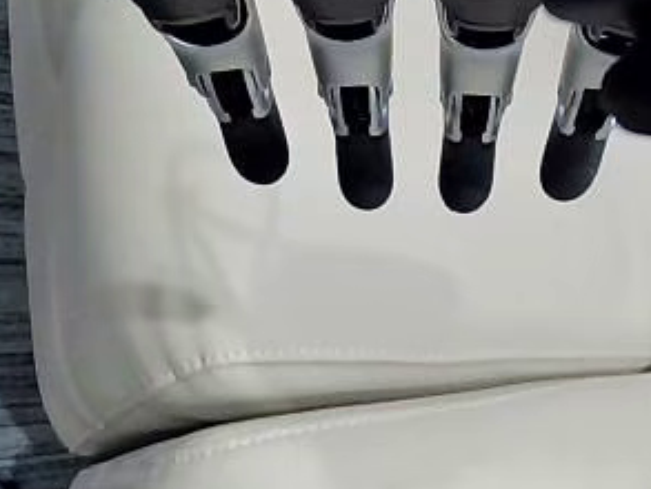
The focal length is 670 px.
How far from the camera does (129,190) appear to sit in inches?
12.81

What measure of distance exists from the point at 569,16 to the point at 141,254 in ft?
0.895

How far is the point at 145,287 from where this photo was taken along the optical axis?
12.36 inches

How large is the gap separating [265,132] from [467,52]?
50 mm

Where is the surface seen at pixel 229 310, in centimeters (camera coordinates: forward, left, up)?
(28.9, 3.7, -2.7)

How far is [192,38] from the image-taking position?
12.6cm

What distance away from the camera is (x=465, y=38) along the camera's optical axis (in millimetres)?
124

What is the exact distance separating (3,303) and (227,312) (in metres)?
0.430

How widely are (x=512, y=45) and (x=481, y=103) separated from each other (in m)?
0.020

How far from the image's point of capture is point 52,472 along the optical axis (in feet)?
2.078

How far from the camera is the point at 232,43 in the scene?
0.131 metres

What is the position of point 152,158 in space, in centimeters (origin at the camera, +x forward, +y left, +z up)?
(31.9, 7.0, 3.5)

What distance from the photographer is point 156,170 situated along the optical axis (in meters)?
0.316

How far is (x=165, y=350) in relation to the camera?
307 mm

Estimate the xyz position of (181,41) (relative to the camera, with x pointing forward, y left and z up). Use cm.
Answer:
(12.8, 2.3, 3.4)

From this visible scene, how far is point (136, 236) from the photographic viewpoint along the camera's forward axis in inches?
12.61

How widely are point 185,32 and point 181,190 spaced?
18.9cm
